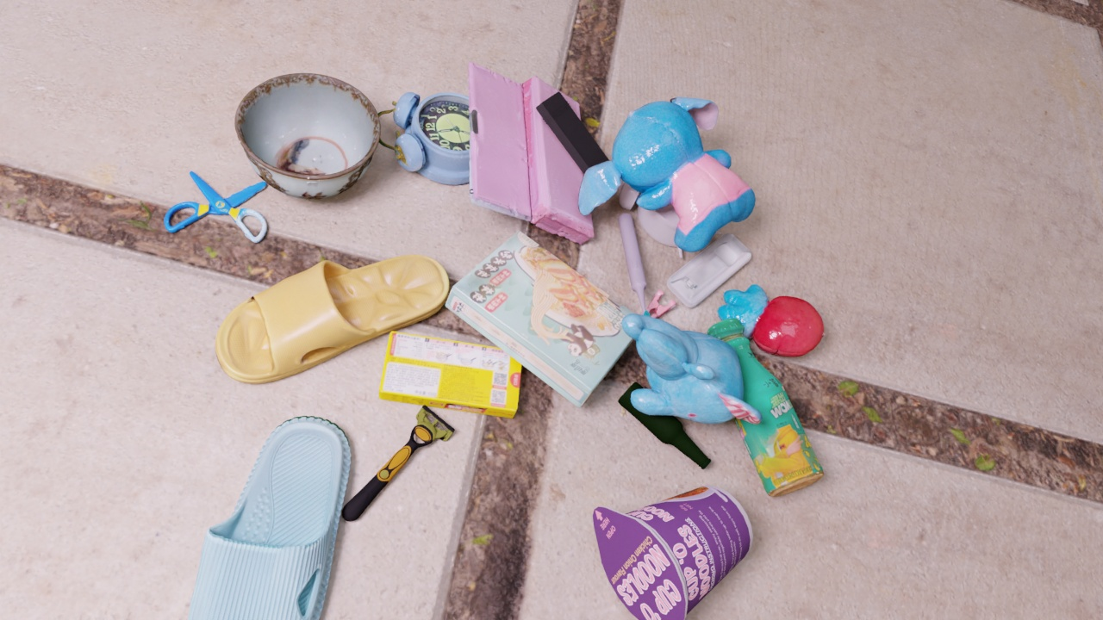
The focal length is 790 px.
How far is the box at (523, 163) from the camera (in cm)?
101.0
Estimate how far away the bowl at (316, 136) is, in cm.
94.0
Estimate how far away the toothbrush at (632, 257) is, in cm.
98.1
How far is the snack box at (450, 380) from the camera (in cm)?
87.9
